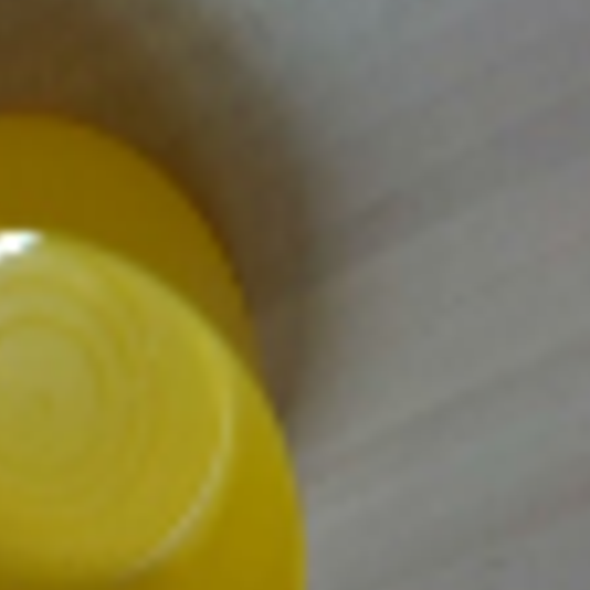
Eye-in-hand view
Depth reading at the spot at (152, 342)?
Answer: 278 mm or so.
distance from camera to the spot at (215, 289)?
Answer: About 241 mm.
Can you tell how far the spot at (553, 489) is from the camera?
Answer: Approximately 308 mm.
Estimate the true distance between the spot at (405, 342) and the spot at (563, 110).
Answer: 51 mm or so.
